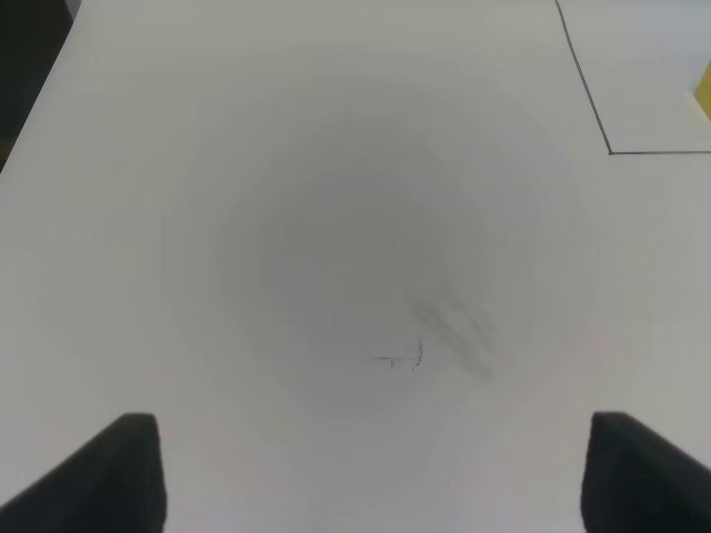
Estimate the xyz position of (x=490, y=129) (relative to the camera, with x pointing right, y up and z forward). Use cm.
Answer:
(10.6, 10.4, 52.9)

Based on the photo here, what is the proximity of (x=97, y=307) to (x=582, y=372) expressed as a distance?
301mm

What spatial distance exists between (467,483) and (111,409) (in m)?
0.203

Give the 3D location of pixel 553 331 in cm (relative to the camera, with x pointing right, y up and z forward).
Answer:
(12.2, -4.2, 41.6)

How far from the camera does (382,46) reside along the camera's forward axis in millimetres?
598

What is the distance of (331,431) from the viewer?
14.89 inches

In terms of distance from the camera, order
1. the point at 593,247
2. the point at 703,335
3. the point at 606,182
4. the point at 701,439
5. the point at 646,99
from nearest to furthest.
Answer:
1. the point at 701,439
2. the point at 703,335
3. the point at 593,247
4. the point at 606,182
5. the point at 646,99

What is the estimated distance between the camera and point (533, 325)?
0.419 metres

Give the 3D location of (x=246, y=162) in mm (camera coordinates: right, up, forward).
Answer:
(-82, 76, 511)

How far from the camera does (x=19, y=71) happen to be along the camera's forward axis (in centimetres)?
57.4

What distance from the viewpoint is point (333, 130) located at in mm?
532

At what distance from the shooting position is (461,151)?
0.515 metres

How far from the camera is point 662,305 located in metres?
0.426

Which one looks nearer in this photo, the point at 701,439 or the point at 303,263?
the point at 701,439

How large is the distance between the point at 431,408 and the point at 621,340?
4.93 inches

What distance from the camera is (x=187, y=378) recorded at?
400 millimetres

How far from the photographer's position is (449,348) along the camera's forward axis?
0.410m

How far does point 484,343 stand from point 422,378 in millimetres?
45

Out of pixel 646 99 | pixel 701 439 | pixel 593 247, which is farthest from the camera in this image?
pixel 646 99

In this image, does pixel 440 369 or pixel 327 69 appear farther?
pixel 327 69

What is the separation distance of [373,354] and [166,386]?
12.3cm

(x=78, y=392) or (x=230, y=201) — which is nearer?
(x=78, y=392)

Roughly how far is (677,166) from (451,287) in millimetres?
205
